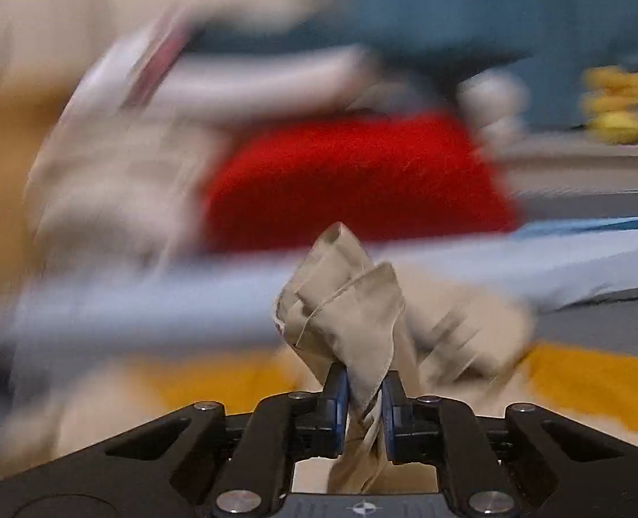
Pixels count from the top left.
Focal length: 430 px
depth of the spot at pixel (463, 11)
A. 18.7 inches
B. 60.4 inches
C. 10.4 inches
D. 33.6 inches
B
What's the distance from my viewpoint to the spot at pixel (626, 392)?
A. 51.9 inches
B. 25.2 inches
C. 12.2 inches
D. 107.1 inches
C
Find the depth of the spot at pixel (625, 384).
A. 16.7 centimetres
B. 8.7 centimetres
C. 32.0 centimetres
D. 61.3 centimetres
C
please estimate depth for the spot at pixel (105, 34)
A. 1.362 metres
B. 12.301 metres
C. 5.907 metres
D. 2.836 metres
A
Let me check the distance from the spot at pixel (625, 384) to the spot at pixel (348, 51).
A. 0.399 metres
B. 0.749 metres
B
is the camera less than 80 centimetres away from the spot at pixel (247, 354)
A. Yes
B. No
A
